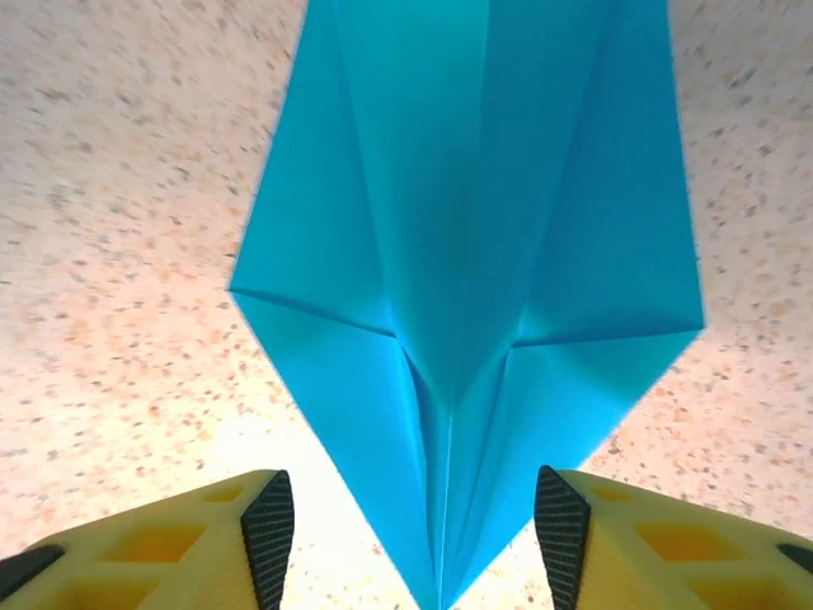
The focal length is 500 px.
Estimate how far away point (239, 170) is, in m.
0.158
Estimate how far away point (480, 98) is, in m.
0.114
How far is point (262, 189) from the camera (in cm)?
13.3
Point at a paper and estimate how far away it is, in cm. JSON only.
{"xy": [464, 285], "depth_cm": 12.5}
